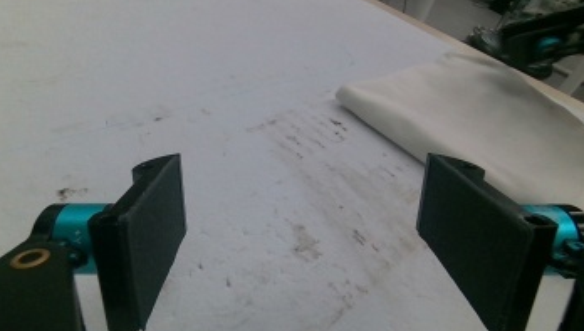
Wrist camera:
Depth of the spot at (x=4, y=103) from the viewer?
(1) 19.9 centimetres
(2) 13.5 centimetres
(3) 9.1 centimetres
(4) 29.3 centimetres
Answer: (1)
Straight-line distance, the spot at (x=250, y=313) to the spot at (x=232, y=311)?
Answer: 0.8 centimetres
What distance separates the cloth at (x=492, y=115) from the camera?
(1) 15.9 centimetres
(2) 30.2 centimetres
Answer: (2)
I'd like the distance from the camera to the spot at (x=185, y=306).
(1) 9.2 centimetres
(2) 14.0 centimetres
(3) 21.3 centimetres
Answer: (2)
